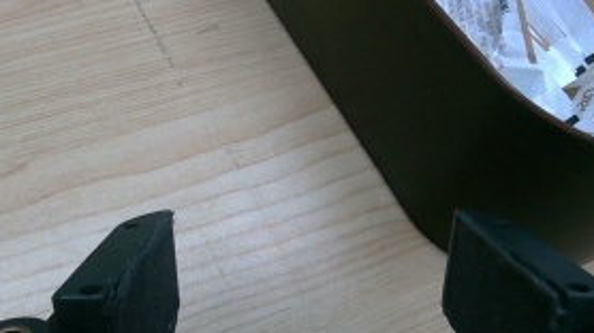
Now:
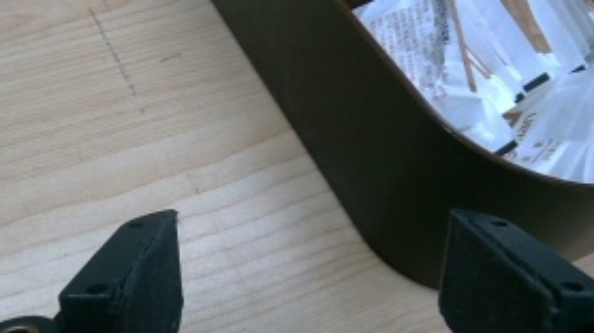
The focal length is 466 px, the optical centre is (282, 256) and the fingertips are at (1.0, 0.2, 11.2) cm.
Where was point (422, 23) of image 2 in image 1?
out of view
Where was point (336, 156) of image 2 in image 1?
[382, 132]
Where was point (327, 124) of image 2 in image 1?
[376, 97]
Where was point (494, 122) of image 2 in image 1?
[554, 96]
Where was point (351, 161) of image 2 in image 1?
[401, 135]
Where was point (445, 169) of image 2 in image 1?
[511, 141]
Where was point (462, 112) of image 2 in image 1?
[522, 84]
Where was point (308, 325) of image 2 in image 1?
[355, 304]
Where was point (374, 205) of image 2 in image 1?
[421, 183]
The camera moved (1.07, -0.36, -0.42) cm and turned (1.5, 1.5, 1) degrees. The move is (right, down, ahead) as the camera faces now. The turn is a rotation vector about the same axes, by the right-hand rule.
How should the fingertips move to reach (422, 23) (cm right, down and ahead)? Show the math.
In image 1: out of view, so can't triangulate
Estimated depth ≈ 16.6 cm
Right of the camera ≈ 5.1 cm
Down from the camera ≈ -8.4 cm
Offset = (right, down, depth) − fingertips = (5.1, -8.4, 16.6) − (1.0, 0.2, 11.2) = (4.1, -8.6, 5.4) cm
Would the fingertips close on that exact spot? no
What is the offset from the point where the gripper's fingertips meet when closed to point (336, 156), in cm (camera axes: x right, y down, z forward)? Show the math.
In image 1: (382, 132)
Lens distortion: small
Corrected for the turn = (382, 132) rotated by (-1.5, -1.5, -1) degrees = (367, 144)
Disparity in x = 367 − 336 = 31 px
Pixels from centre = 367 − 282 = 85 px
Depth = (focal length × move right − pixels from centre × move ahead) / disparity = (466 × 1.07 − 85 × (-0.42)) / 31 = (498.62 − (-35.7)) / 31 = 534.32 / 31 = 17.2 cm
Right of the camera = (x − centre x) × depth / focal length = (336 − 282) × 17.2 / 466 = 2.0 cm
Down from the camera = (y − centre y) × depth / focal length = (156 − 256) × 17.2 / 466 = -3.7 cm
Offset = (right, down, depth) − fingertips = (2.0, -3.7, 17.2) − (1.0, 0.2, 11.2) = (1.0, -3.9, 6.0) cm
Would the fingertips close on that exact spot? no
